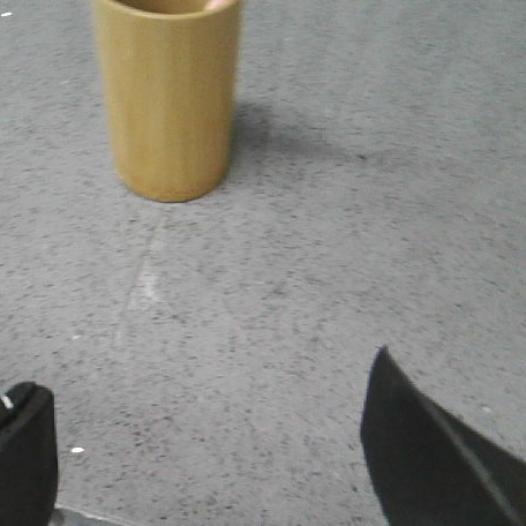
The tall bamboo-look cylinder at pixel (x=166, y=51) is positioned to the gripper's left.
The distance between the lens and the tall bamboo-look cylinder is 0.283 m.
